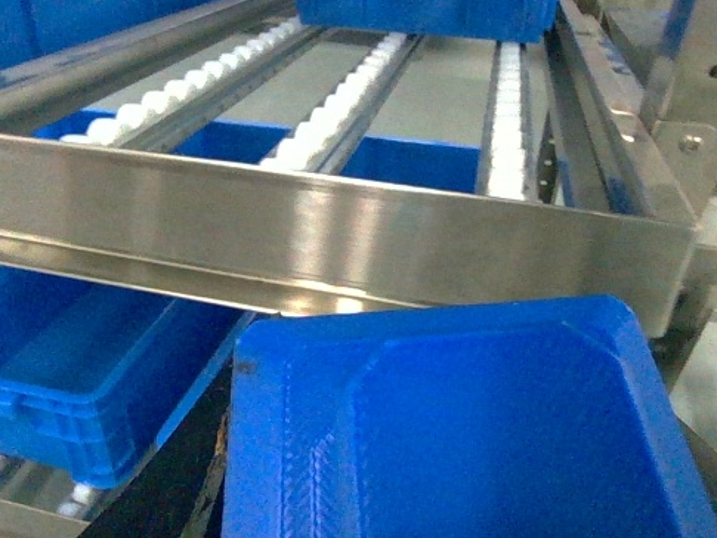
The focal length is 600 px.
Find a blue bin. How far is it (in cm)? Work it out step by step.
Pixel: (510, 427)
Opposite edges: (231, 427), (677, 427)
Size in the image = 677 - 231 = 446 px
True size ≈ 4.6 cm
Depth = focal length · true size / size in the image = 600 · 4.6 / 446 = 6.2 cm
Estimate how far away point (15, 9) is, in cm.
50.6
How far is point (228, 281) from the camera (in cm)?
36.4
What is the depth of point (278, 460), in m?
0.060
